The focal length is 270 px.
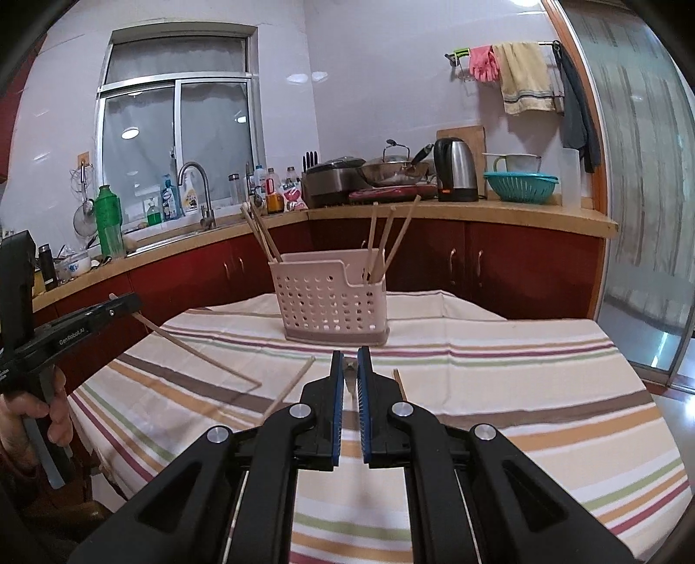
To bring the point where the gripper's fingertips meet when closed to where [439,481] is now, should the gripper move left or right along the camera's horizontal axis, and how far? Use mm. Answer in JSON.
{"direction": "right", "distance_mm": 20}

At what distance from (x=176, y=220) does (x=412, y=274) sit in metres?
1.256

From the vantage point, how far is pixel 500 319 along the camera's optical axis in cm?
48.0

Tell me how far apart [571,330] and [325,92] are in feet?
6.481

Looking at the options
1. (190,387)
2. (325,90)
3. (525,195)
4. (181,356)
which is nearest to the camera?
(190,387)

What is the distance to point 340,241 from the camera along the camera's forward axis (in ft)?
3.455

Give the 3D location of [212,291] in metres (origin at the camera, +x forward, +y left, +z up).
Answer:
(0.903, 0.509, 0.004)

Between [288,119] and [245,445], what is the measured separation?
77.15 inches

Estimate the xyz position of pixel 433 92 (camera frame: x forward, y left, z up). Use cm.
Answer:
(102.4, -42.9, 101.9)

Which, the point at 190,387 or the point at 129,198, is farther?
the point at 129,198

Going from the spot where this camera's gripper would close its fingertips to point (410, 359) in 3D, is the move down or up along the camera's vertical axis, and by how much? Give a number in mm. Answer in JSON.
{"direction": "down", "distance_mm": 62}

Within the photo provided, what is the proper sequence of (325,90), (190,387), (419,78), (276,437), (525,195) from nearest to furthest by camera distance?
(276,437) → (190,387) → (525,195) → (419,78) → (325,90)

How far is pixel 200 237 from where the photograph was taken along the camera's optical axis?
32.72 inches

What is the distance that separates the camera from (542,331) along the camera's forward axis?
379 mm

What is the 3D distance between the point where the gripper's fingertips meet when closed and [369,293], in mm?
276

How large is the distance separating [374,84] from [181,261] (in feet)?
4.657

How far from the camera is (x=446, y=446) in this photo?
6.0 centimetres

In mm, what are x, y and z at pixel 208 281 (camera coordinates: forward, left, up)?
(886, 517, 41)

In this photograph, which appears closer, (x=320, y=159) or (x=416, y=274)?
(x=416, y=274)

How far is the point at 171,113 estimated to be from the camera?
43.46 inches

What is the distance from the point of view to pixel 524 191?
2.373 ft

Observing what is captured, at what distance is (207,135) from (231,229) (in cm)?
102.0

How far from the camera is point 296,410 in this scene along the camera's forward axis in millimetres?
78

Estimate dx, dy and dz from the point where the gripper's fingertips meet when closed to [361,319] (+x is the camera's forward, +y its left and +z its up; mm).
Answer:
(288, -19, -5)

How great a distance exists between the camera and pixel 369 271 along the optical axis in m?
0.433

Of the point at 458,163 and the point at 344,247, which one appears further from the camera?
the point at 344,247

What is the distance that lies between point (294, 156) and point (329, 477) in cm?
183.2
